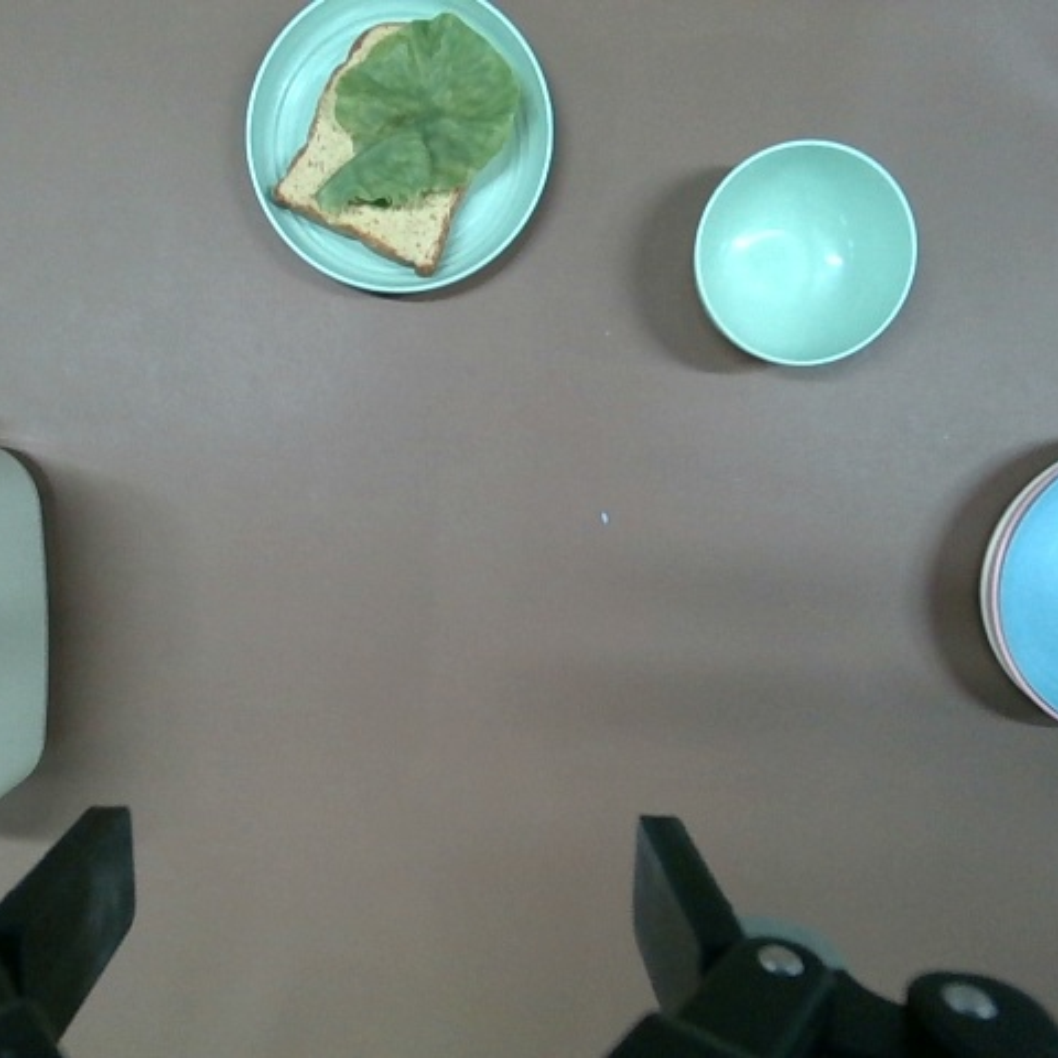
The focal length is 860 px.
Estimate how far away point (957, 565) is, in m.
0.587
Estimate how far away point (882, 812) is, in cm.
60.6
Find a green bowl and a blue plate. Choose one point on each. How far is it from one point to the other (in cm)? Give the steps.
Green bowl: at (807, 236), depth ≈ 56.0 cm
Blue plate: at (307, 54), depth ≈ 55.9 cm
Difference in the image plane ≈ 35.1 cm
Depth difference = 56.0 − 55.9 = 0.1 cm
Total distance = √(difference in the image plane² + depth difference²) = √(35.1² + 0.1²) = 35.1 cm
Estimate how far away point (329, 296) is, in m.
0.586
